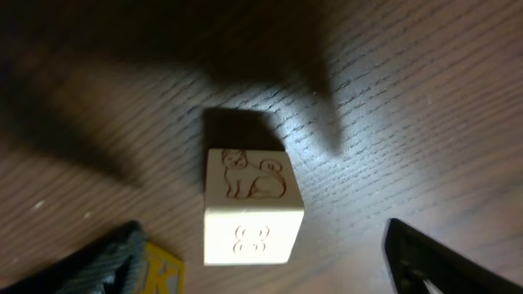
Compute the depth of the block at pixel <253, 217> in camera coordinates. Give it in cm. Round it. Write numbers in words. eight centimetres
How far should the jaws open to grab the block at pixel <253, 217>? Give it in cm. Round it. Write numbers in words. three centimetres
